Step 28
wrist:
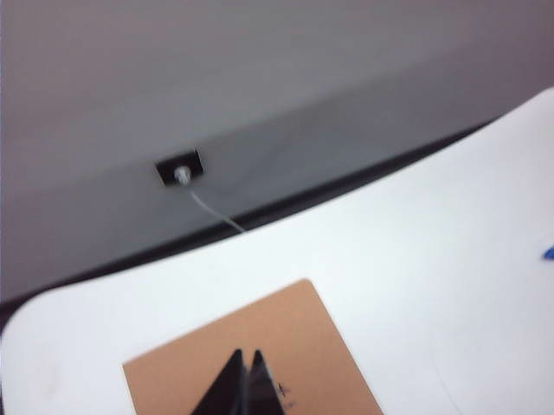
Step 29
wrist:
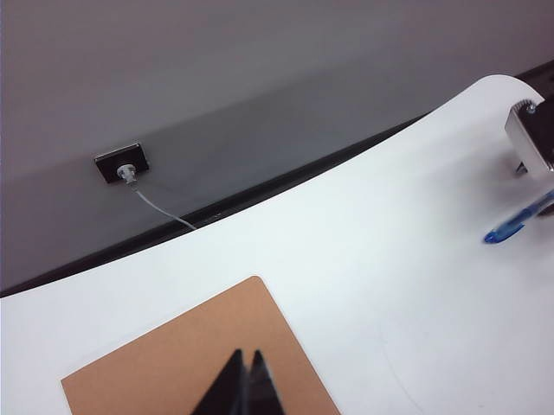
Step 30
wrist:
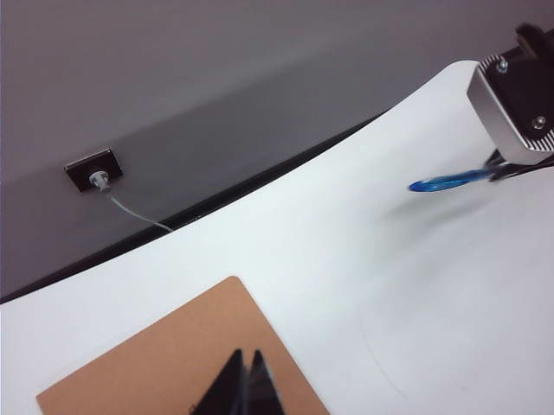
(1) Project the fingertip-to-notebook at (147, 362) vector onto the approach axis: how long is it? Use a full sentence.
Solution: Along where the gripper points, the separation between its tips and the notebook at (147, 362) is 15.8 cm.
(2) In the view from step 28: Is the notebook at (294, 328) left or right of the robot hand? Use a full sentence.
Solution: To center on the notebook at (294, 328), the arm must translate right.
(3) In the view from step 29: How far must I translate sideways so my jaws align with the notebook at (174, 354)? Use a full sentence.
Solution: To be in line with the notebook at (174, 354), the fingertips should slide 8.6 cm left.
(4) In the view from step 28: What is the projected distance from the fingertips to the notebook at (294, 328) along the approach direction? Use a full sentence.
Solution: The fingertips would draw level with the notebook at (294, 328) after a forward move of 19.7 cm.
